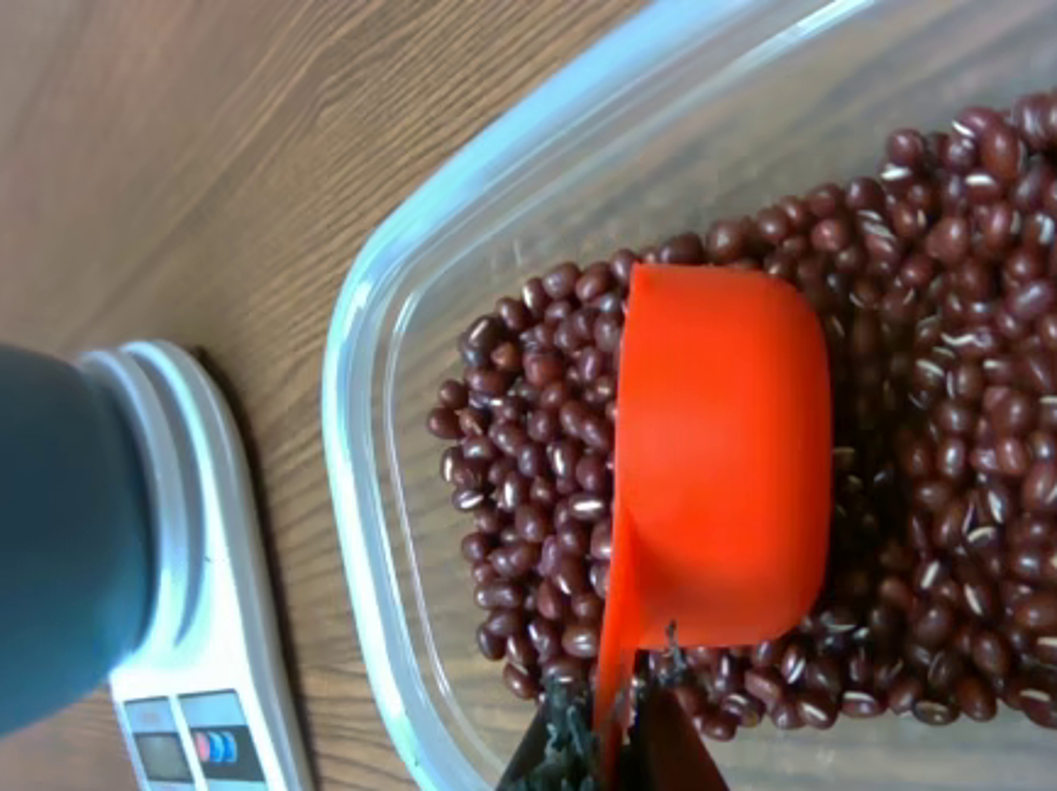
Query: how far the orange scoop at 723,369 from the white scale at 203,699
Answer in cm. Just the number.
Result: 31.7
Query: How long is the orange scoop physically, in cm? Just the number.
Result: 5.7
Query: 2 centimetres wide hole, the orange scoop pass or not
Result: no
Query: Please report the distance between the lens and the orange scoop. Answer in cm. Just the number.
Result: 11.1
